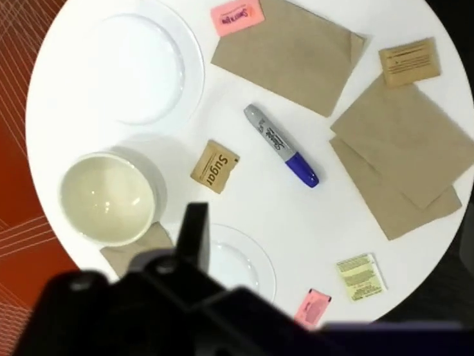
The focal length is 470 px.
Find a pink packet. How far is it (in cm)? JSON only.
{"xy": [237, 13], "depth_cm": 57.4}
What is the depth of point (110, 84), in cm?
62.2
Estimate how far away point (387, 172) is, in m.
0.62
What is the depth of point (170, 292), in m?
0.11
